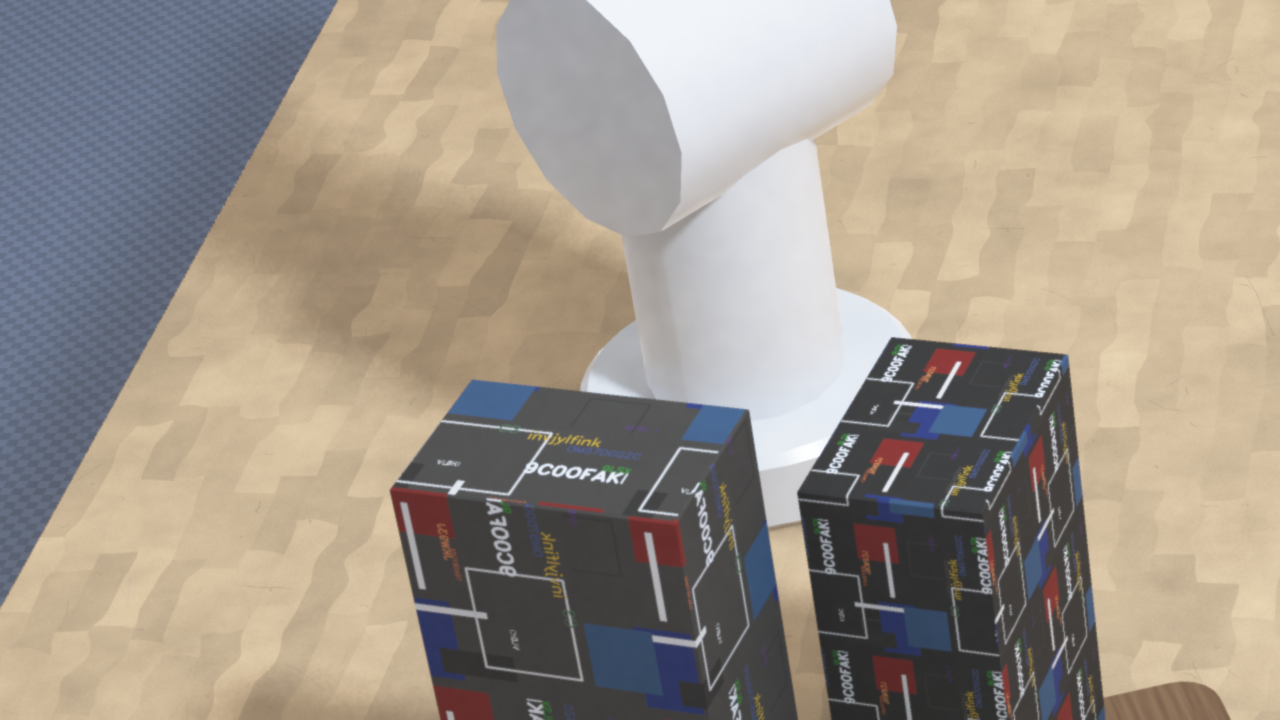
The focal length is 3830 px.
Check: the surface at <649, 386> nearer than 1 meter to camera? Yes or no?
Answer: no
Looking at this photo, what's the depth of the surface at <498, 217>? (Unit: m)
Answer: roughly 1.75 meters
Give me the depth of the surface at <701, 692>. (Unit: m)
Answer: roughly 1.23 meters
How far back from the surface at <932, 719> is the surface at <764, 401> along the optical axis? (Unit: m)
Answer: roughly 0.23 meters
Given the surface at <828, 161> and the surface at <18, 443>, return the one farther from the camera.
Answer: the surface at <18, 443>
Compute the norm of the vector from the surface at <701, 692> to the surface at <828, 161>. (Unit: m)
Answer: roughly 0.56 meters
